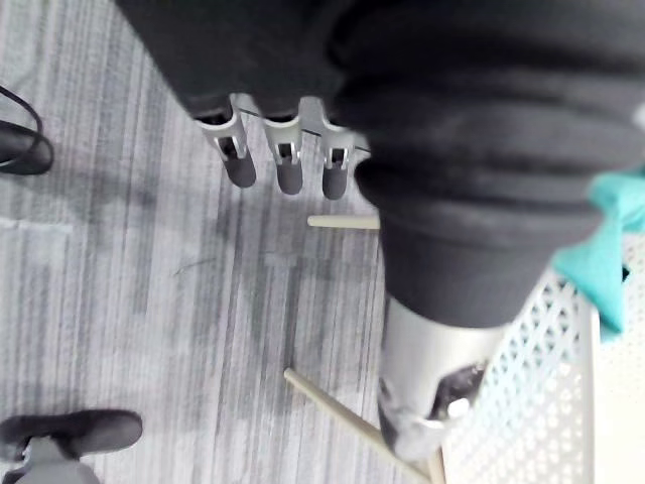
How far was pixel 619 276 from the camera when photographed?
16.7 centimetres

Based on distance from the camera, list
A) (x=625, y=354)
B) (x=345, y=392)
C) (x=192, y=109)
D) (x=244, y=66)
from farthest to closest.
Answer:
(x=345, y=392) → (x=625, y=354) → (x=192, y=109) → (x=244, y=66)

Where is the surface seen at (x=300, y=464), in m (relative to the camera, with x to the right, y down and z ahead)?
(-0.070, 0.495, 0.700)

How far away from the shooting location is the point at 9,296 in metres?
0.432

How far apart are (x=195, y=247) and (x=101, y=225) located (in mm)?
141

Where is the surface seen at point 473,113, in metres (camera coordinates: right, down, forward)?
(0.022, -0.021, 0.046)

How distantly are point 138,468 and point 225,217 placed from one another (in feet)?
1.543

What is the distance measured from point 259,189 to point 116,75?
281 mm

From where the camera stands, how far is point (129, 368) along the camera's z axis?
516 mm

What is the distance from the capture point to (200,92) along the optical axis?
7.6 cm

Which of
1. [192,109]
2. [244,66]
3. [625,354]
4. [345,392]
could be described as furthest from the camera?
[345,392]

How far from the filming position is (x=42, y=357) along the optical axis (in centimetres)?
45.6

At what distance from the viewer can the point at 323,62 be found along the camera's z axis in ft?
0.198

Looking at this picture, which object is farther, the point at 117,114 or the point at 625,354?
the point at 117,114

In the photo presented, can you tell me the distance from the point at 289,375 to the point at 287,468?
226 millimetres

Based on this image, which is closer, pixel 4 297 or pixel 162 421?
pixel 4 297

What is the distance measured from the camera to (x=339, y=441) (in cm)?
75.3

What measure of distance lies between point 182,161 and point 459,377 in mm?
573

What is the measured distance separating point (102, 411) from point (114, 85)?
1.717 ft

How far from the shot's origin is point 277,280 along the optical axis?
0.643 meters

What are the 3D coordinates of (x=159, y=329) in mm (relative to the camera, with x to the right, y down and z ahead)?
(-301, 140, 535)

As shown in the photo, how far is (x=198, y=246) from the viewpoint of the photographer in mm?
558

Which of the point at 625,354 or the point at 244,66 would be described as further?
the point at 625,354
